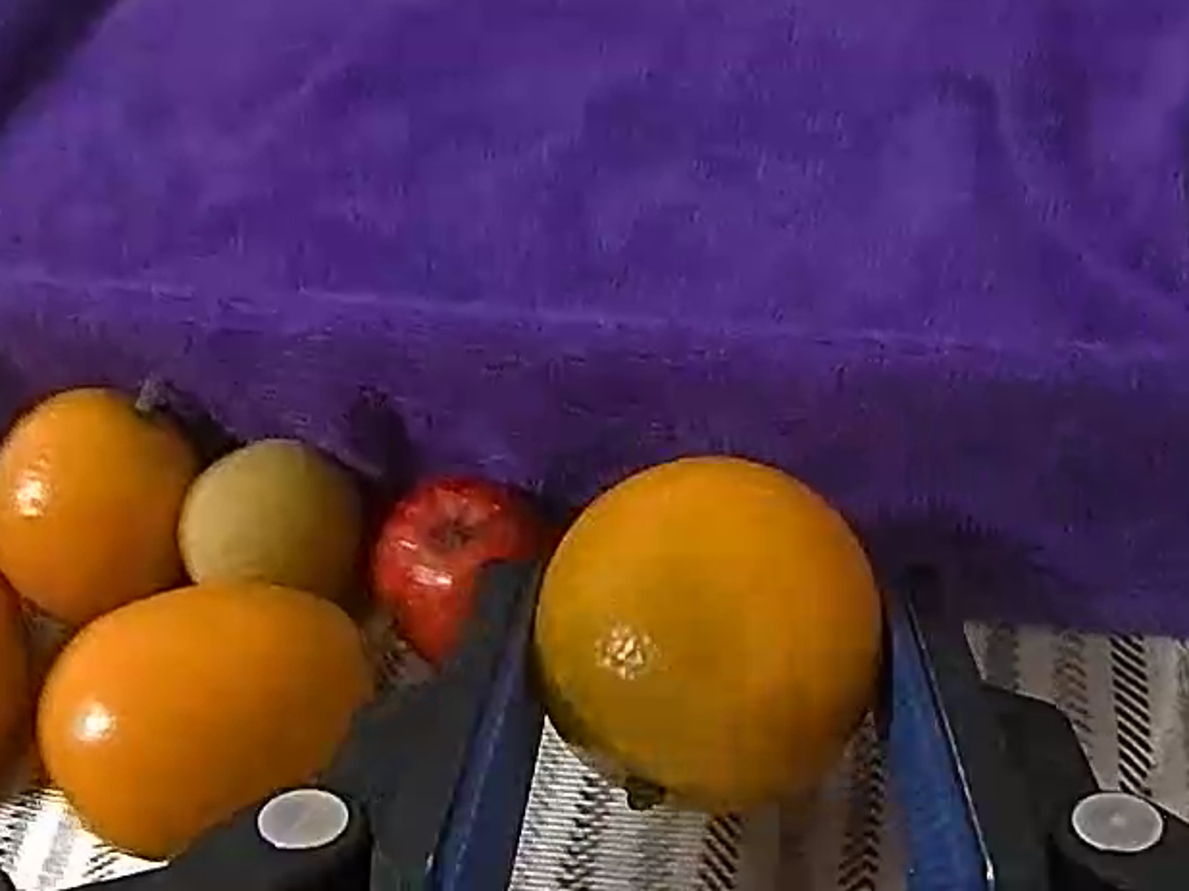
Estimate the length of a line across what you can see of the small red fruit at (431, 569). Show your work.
True size ~ 2.1 cm
Edge pixels: (390, 616), (504, 488)
Size in pixels = sqrt((504 - 390)**2 + (616 - 488)**2) = 171 px
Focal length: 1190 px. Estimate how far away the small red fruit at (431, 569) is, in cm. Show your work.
Distance from the camera = focal length * true size / size in pixels = 1190 * 2.1 / 171 = 14.6 cm
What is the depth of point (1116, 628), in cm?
13.8
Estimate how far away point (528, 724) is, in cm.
9.9
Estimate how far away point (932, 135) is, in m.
0.20
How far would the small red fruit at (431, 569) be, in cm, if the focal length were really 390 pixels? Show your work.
Distance from the camera = focal length * true size / size in pixels = 390 * 2.1 / 171 = 4.8 cm
